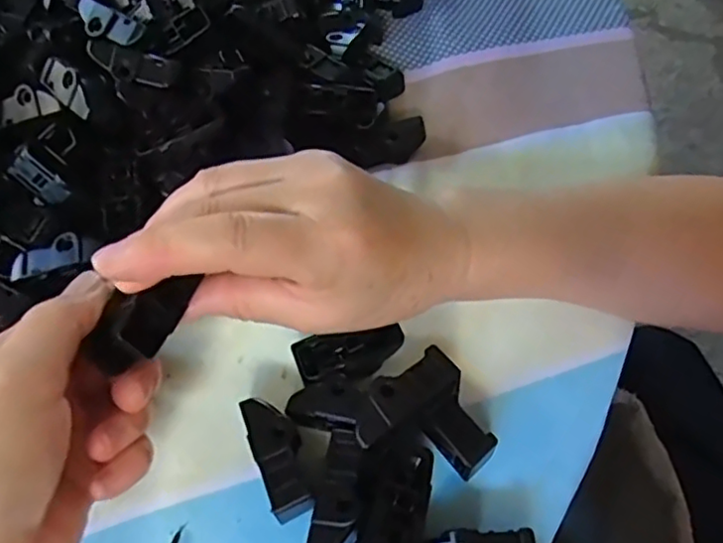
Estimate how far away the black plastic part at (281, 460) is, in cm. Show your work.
Endpoints: (254, 398), (293, 518)
True size: about 5.3 cm
Size in pixels = sqrt((293 - 254)^2 + (518 - 398)^2) = 126 px
Focal length: about 620 px
Depth = focal length * true size / size in pixels = 620 * 5.3 / 126 = 26.1 cm
